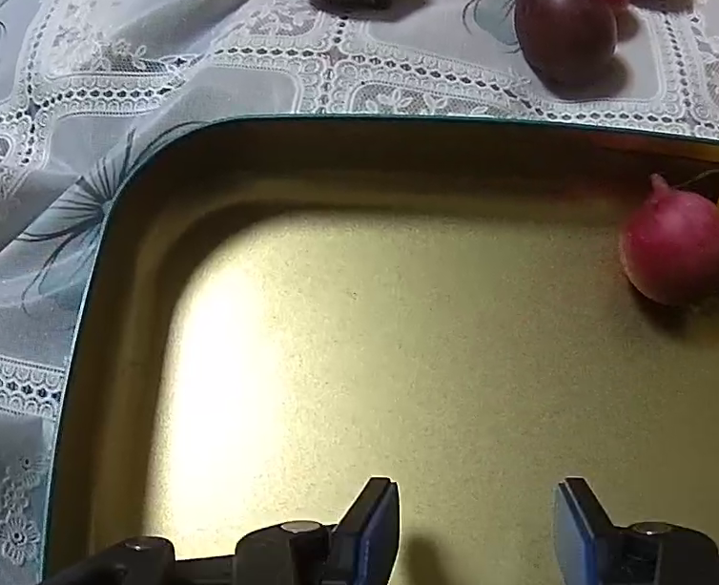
[INFO] camera range to the spot at (50, 254) (centimetres): 22.4
[INFO] the spot at (431, 503) camera distance (centimetres): 19.0
[INFO] depth of the spot at (261, 356) (centimetres): 21.0
[INFO] the spot at (9, 300) camera range (centimetres): 21.7
